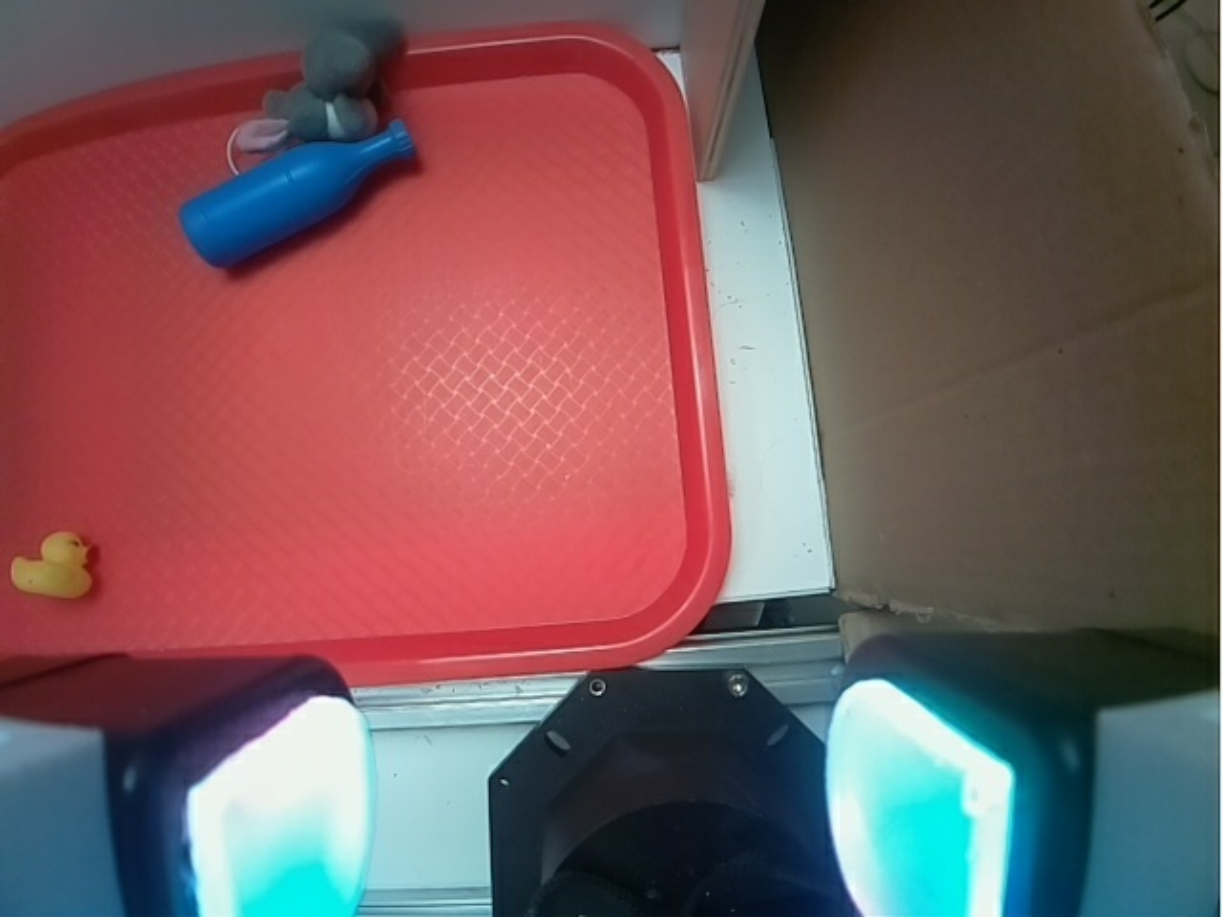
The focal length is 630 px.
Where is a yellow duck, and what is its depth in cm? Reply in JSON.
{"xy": [50, 564], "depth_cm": 28.7}
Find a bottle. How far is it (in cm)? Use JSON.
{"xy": [287, 193], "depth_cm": 29.4}
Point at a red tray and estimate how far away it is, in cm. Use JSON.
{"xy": [697, 478], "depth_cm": 29.7}
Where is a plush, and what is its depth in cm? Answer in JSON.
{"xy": [337, 86], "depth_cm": 29.2}
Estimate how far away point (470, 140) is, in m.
0.320
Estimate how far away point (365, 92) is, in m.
0.303
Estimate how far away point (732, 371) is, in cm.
31.2
